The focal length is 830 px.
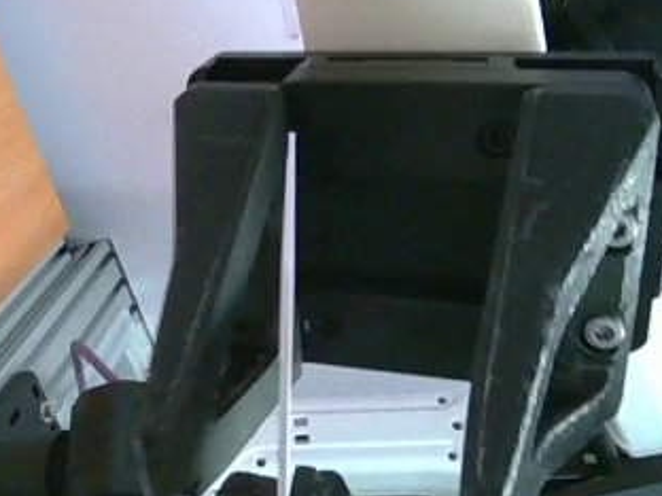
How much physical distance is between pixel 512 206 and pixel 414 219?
0.04 meters

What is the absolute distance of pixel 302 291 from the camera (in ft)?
0.60

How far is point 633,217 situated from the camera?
14.8 cm

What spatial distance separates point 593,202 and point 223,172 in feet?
0.20

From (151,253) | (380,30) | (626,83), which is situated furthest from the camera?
(151,253)

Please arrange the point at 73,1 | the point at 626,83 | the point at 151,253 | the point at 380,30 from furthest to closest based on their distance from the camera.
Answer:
the point at 151,253, the point at 73,1, the point at 380,30, the point at 626,83

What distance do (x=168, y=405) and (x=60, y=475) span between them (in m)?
0.40

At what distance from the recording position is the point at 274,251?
0.537 feet

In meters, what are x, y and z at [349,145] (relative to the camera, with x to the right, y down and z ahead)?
(0.003, -0.020, 0.165)

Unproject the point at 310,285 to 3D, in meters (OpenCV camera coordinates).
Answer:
(-0.005, 0.008, 0.184)

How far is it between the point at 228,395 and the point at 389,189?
0.06m

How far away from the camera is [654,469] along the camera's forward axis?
452 millimetres

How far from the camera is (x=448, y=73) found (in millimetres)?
160

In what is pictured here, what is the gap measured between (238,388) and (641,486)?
14.42 inches

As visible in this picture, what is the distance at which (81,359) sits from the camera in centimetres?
68.3

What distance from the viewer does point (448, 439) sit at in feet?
1.59

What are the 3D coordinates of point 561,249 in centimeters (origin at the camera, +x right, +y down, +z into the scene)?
(3.3, 0.0, 12.4)

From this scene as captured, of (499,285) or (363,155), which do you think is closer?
(499,285)

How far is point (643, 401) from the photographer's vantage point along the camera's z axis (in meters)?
0.41

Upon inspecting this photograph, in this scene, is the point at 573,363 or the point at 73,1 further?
the point at 73,1

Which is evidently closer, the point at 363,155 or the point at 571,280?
the point at 571,280

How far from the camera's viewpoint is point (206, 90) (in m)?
0.16
